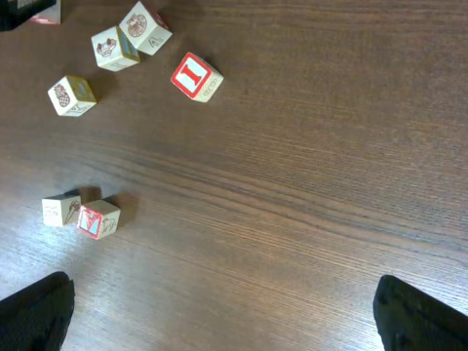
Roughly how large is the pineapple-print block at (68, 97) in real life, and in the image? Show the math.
True size ≈ 4.1 cm
Opposite edges: (53, 105), (89, 87)
Apparent size = √((89 − 53)² + (105 − 87)²) = 40 px
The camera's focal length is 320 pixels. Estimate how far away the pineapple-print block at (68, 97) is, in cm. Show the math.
Depth = focal length × true size / apparent size = 320 × 4.1 / 40 = 32.8 cm
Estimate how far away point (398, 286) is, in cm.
8.4
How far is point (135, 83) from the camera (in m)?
0.332
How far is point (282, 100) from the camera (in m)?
0.282
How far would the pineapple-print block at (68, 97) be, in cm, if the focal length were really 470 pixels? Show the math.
Depth = focal length × true size / apparent size = 470 × 4.1 / 40 = 48.2 cm
